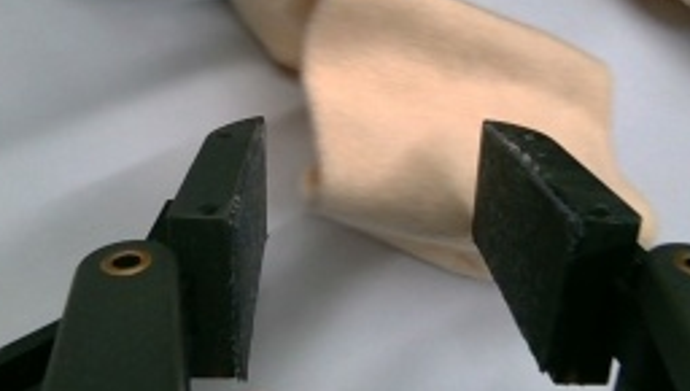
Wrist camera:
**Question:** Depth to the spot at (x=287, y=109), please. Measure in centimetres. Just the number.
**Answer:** 14.9

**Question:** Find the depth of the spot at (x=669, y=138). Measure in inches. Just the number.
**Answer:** 8.3

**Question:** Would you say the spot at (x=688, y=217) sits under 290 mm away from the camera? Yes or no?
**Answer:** Yes

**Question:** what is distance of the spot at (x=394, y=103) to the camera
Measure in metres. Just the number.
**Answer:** 0.103

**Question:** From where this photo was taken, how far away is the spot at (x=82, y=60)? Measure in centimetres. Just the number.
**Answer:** 13.3

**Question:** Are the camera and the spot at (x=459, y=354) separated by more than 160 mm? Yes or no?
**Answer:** No

